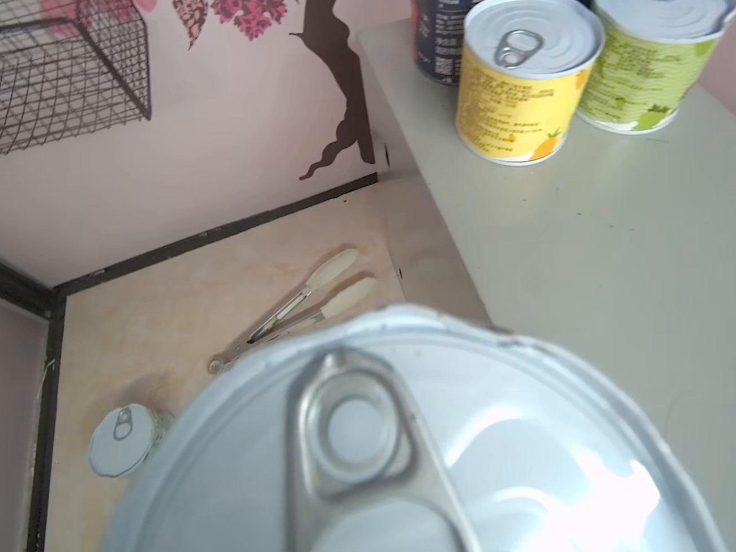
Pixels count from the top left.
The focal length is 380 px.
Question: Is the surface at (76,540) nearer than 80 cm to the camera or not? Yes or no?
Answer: Yes.

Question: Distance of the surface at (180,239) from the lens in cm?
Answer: Approximately 70.0 cm.

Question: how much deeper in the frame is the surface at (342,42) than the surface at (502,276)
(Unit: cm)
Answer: It's 32.0 cm farther away.

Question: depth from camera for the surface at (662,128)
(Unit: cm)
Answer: Approximately 22.6 cm.

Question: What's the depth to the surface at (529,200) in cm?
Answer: Estimated at 21.8 cm.

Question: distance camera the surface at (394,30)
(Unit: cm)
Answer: Around 30.5 cm.

